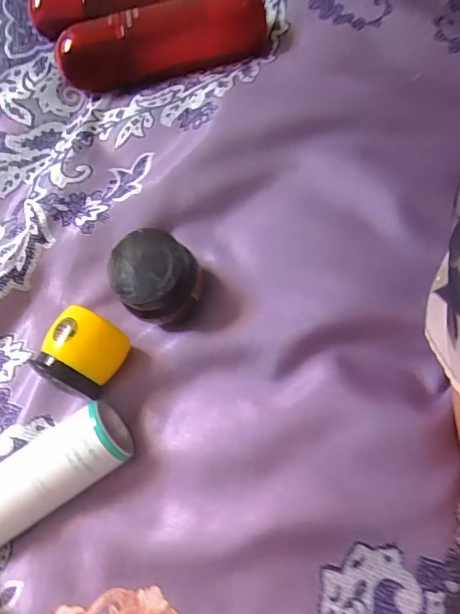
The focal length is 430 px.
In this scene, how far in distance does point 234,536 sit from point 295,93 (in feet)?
0.99

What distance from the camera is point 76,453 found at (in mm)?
230

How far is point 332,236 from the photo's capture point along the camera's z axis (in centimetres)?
29.2

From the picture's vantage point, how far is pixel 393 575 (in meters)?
0.23

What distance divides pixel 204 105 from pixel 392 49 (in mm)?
154

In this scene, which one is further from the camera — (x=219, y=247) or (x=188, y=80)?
(x=188, y=80)

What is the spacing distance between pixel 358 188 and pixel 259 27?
6.49 inches

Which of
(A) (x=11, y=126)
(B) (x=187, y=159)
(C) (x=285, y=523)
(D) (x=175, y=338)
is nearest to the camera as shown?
(C) (x=285, y=523)

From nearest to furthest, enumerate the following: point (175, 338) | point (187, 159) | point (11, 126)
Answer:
point (175, 338) → point (187, 159) → point (11, 126)

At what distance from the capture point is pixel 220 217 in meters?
0.30

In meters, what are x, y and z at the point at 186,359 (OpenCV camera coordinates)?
(-0.028, 0.033, 0.269)

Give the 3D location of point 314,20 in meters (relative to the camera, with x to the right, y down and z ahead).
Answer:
(0.071, -0.239, 0.356)

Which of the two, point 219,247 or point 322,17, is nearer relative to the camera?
point 219,247

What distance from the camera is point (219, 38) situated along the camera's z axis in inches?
12.70

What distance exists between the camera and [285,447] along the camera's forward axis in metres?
0.24

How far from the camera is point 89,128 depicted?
33.7cm

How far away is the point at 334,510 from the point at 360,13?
371mm

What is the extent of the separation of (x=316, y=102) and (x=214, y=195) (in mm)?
106

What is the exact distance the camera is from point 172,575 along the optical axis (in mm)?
230

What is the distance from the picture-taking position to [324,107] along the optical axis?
0.32m

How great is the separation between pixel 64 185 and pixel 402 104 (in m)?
0.26

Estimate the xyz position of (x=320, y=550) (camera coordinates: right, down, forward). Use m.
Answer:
(0.048, 0.129, 0.227)

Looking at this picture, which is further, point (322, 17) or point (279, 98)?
point (322, 17)
